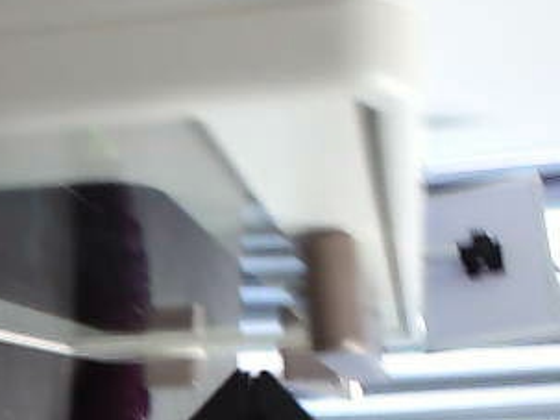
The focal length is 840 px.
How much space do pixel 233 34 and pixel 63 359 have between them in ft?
1.328

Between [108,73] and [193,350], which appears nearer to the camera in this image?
[108,73]

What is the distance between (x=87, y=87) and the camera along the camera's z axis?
0.379 ft

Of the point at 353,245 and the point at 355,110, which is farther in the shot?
the point at 353,245

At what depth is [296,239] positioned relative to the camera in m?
0.189

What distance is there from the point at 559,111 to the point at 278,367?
3.254 ft

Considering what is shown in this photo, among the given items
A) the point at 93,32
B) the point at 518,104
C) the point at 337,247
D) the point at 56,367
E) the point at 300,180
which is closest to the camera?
the point at 93,32

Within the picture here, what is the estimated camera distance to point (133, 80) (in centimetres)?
11.6

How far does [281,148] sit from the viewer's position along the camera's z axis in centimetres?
13.5

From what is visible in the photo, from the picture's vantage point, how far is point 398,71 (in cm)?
11.6

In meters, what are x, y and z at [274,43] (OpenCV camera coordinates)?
(-0.001, -0.022, 0.113)

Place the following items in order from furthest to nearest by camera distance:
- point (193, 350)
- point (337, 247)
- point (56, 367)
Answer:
point (56, 367) > point (193, 350) > point (337, 247)

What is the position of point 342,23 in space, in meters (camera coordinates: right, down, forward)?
(0.009, -0.026, 0.116)

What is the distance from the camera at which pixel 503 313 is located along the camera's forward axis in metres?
1.326

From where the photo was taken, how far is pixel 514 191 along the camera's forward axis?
139.4cm

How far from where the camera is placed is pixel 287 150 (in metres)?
0.136

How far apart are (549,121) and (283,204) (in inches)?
49.66

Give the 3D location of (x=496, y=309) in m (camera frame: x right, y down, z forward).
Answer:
(0.340, 0.157, 1.330)

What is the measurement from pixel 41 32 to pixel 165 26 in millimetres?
18

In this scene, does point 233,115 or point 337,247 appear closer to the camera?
point 233,115

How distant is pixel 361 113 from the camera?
0.123 m

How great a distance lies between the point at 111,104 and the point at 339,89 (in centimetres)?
3.2
